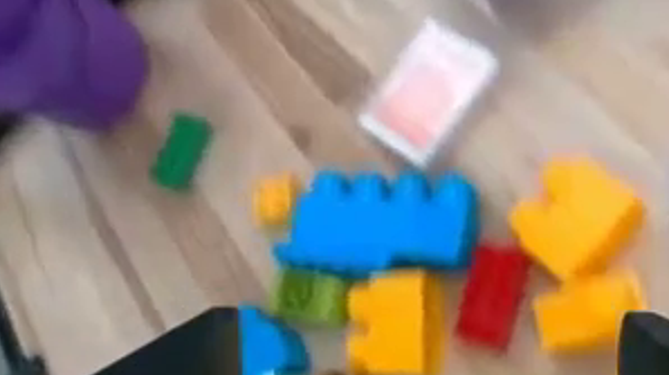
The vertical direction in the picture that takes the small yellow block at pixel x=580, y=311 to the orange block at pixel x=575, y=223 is up.
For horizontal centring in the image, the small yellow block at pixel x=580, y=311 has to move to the left.
